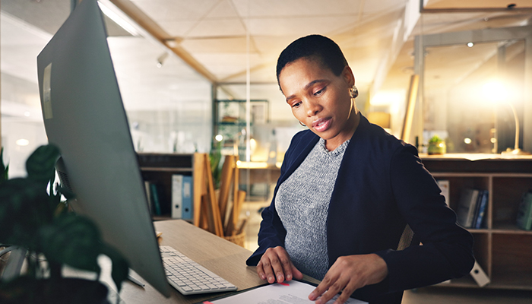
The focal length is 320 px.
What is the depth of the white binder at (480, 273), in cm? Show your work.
Edges: (474, 261), (490, 282)
Real size ≈ 20.9 cm
Size in the image = √((490 − 474)² + (282 − 261)²) = 26 px
Depth = focal length × real size ÷ size in the image = 320 × 20.9 ÷ 26 = 257.2 cm
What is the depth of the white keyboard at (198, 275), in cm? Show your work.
Edges: (161, 245), (235, 290)
Real size ≈ 19.9 cm
Size in the image = √((235 − 161)² + (290 − 245)²) = 87 px
Depth = focal length × real size ÷ size in the image = 320 × 19.9 ÷ 87 = 73.2 cm
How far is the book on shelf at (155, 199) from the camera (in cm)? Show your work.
Edges: (153, 183), (158, 215)
Real size ≈ 31.0 cm
Size in the image = √((158 − 153)² + (215 − 183)²) = 32 px
Depth = focal length × real size ÷ size in the image = 320 × 31.0 ÷ 32 = 310.0 cm
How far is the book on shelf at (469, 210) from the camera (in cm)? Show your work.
Edges: (470, 188), (462, 226)
Real size ≈ 33.4 cm
Size in the image = √((470 − 462)² + (226 − 188)²) = 39 px
Depth = focal length × real size ÷ size in the image = 320 × 33.4 ÷ 39 = 274.1 cm
